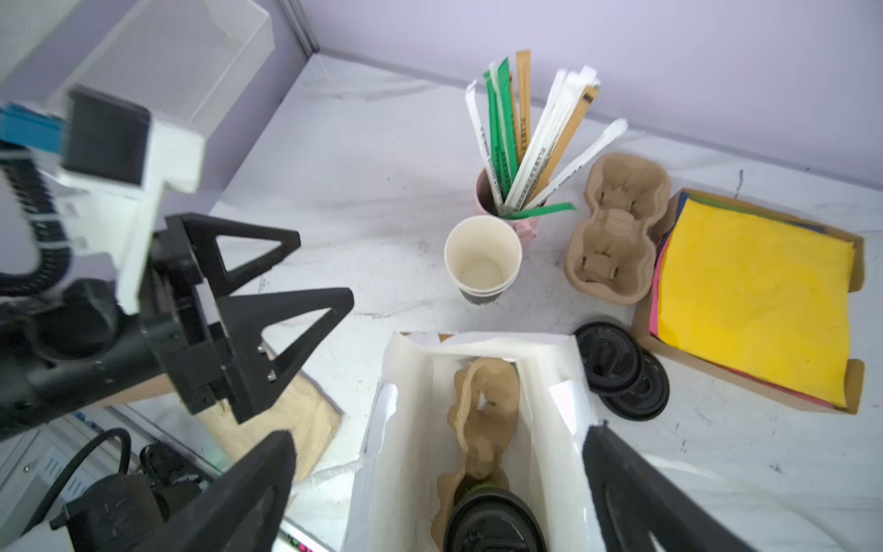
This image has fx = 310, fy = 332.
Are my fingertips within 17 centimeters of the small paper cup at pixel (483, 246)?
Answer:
no
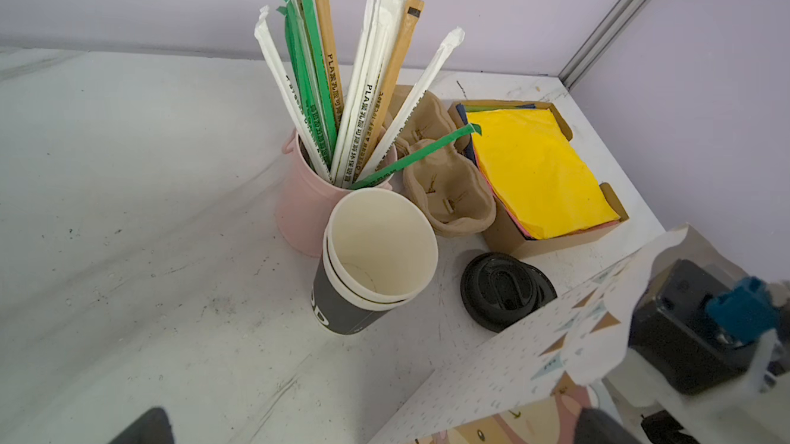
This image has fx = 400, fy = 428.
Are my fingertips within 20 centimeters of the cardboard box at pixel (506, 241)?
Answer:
no
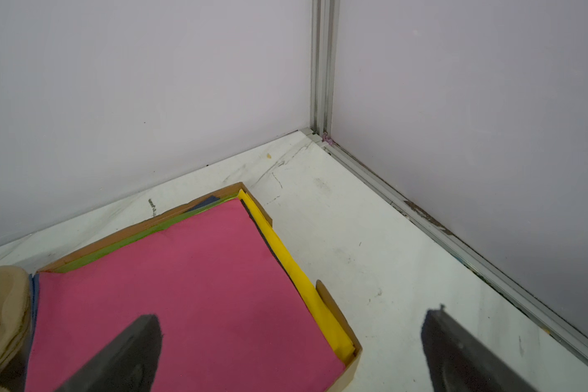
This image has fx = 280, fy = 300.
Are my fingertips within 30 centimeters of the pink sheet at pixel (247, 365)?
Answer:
yes
